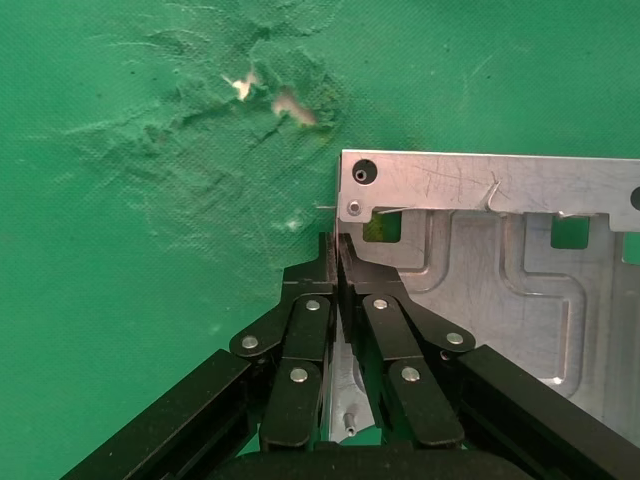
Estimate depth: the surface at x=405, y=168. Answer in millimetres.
Close to 144mm.

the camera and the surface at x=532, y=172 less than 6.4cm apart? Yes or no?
No

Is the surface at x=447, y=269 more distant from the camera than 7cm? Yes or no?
Yes

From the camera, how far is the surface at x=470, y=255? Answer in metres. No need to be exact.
Approximately 0.17m.

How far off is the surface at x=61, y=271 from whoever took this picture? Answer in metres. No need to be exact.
It's 0.16m away.

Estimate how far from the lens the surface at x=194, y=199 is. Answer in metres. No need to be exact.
It's about 0.17m away.

